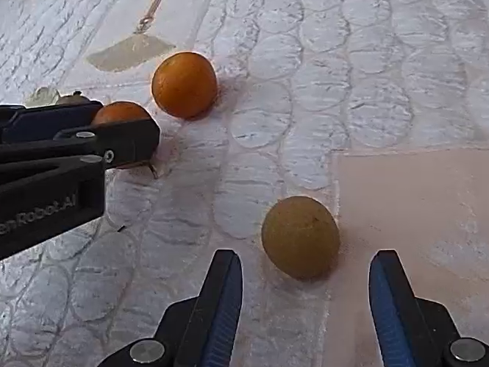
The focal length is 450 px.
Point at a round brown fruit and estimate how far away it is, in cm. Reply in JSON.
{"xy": [300, 237], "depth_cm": 14.5}
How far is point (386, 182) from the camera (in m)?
0.176
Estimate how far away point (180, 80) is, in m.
0.216
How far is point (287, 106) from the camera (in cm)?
22.1
